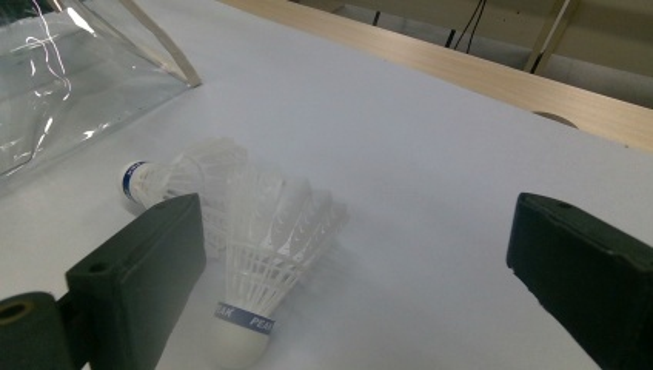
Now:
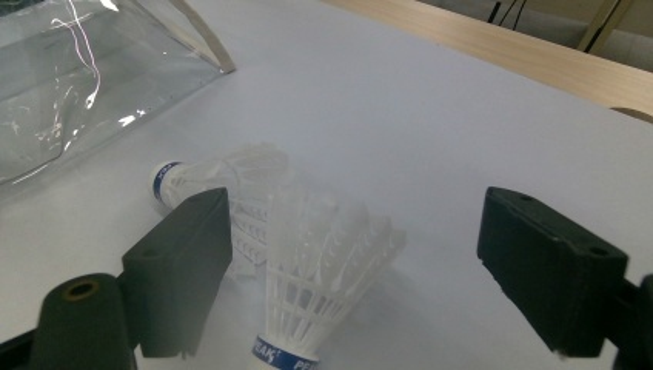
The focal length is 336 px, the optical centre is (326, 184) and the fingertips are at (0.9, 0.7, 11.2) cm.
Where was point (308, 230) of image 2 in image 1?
[260, 203]
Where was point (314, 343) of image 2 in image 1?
[270, 303]
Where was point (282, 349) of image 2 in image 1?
[240, 307]
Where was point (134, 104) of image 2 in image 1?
[103, 115]
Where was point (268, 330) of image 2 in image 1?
[228, 295]
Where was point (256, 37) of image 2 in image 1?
[221, 55]
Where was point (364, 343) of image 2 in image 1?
[316, 309]
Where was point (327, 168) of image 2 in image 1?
[284, 165]
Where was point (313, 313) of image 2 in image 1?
[266, 277]
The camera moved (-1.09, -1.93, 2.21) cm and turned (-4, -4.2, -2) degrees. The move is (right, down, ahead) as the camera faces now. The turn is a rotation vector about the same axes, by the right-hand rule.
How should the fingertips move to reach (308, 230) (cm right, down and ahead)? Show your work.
In image 1: (260, 203)
Lens distortion: small
With the camera's turn undone = (260, 203) rotated by (4, 4.2, 2) degrees = (285, 178)
Disparity in y = 178 - 230 = -52 px
Pixels from centre = 178 - 184 = -6 px
Depth = (focal length · move down - pixels from centre · move ahead) / disparity = (336 · (-1.93) - (-6) · 2.21) / (-52) = (-648.48 - (-13.26)) / (-52) = -635.22 / (-52) = 12.2 cm
Right of the camera = (x - centre x) · depth / focal length = (308 - 326) · 12.2 / 336 = -0.7 cm
Down from the camera = (y - centre y) · depth / focal length = (230 - 184) · 12.2 / 336 = 1.7 cm
From the fingertips = (right, down, depth) - fingertips = (-0.7, 1.7, 12.2) - (0.9, 0.7, 11.2) = (-1.6, 1.0, 1.0) cm
Between the fingers? maybe
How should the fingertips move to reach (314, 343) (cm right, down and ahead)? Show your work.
In image 1: (270, 303)
Lens distortion: small
With the camera's turn undone = (270, 303) rotated by (4, 4.2, 2) degrees = (292, 275)
Disparity in y = 275 - 343 = -68 px
Pixels from centre = 275 - 184 = 91 px
Depth = (focal length · move down - pixels from centre · move ahead) / disparity = (336 · (-1.93) - 91 · 2.21) / (-68) = (-648.48 - 201.11) / (-68) = -849.59 / (-68) = 12.5 cm
Right of the camera = (x - centre x) · depth / focal length = (314 - 326) · 12.5 / 336 = -0.4 cm
Down from the camera = (y - centre y) · depth / focal length = (343 - 184) · 12.5 / 336 = 5.9 cm
From the fingertips = (right, down, depth) - fingertips = (-0.4, 5.9, 12.5) - (0.9, 0.7, 11.2) = (-1.3, 5.2, 1.3) cm
Between the fingers? no
